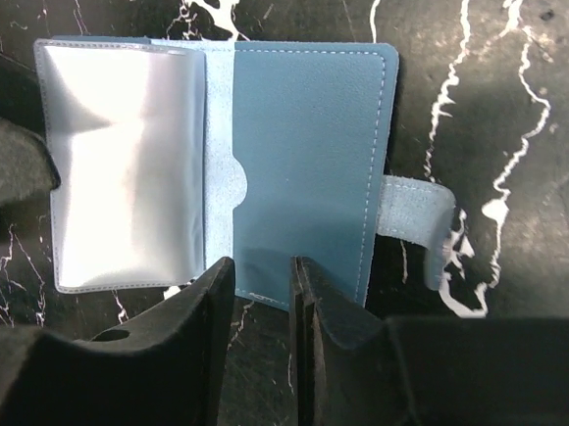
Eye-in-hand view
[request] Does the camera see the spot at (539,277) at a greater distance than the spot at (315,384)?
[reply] Yes.
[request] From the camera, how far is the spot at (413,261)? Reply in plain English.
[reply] The spot at (413,261) is at a depth of 13.7cm.
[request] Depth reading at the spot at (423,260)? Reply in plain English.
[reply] The spot at (423,260) appears at a camera distance of 13.5cm.
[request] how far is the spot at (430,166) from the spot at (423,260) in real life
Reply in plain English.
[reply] The direct distance between the spot at (423,260) and the spot at (430,166) works out to 3.3cm.
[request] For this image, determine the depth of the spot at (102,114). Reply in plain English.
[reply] The distance from the camera to the spot at (102,114) is 13.9cm.
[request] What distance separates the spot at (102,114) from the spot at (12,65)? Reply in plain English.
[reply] Between the spot at (102,114) and the spot at (12,65), the distance is 3.4cm.
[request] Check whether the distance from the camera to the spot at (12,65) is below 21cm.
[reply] Yes.
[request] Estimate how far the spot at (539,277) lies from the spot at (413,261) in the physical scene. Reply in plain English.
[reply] The Euclidean distance from the spot at (413,261) to the spot at (539,277) measures 3.8cm.
